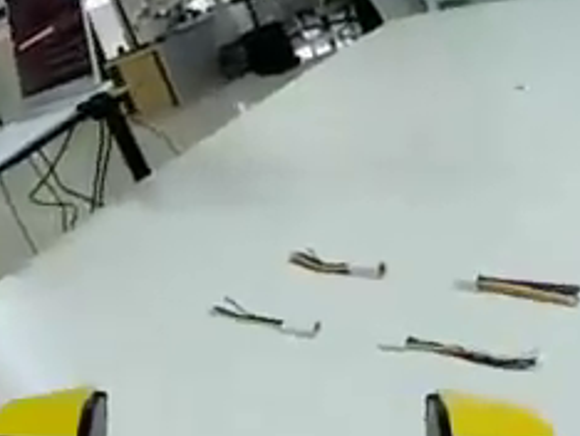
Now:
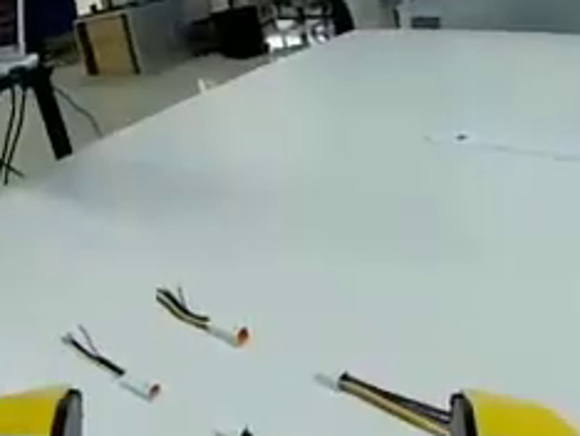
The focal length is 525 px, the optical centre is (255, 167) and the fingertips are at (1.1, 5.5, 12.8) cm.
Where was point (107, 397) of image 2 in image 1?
[266, 346]
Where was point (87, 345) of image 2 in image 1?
[237, 310]
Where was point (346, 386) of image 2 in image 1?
[485, 285]
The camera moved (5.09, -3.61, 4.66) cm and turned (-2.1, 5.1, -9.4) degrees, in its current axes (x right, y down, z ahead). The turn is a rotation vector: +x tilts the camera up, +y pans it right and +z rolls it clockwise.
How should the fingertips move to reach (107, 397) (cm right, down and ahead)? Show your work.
In image 1: (266, 346)
Lens distortion: too large to triangulate
Depth by eye ≈ 28.0 cm
Right of the camera ≈ -8.7 cm
Down from the camera ≈ 13.6 cm
From the fingertips = (right, down, depth) − fingertips = (-8.7, 13.6, 28.0) − (1.1, 5.5, 12.8) = (-9.8, 8.1, 15.2) cm
Would the fingertips close on that exact spot? no
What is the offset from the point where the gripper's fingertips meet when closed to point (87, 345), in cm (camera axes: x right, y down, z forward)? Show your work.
In image 1: (237, 310)
Lens distortion: too large to triangulate
Depth by eye ≈ 32.8 cm
Right of the camera ≈ -11.3 cm
Down from the camera ≈ 12.0 cm
From the fingertips = (right, down, depth) − fingertips = (-11.3, 12.0, 32.8) − (1.1, 5.5, 12.8) = (-12.4, 6.5, 20.0) cm
Would the fingertips close on that exact spot? no
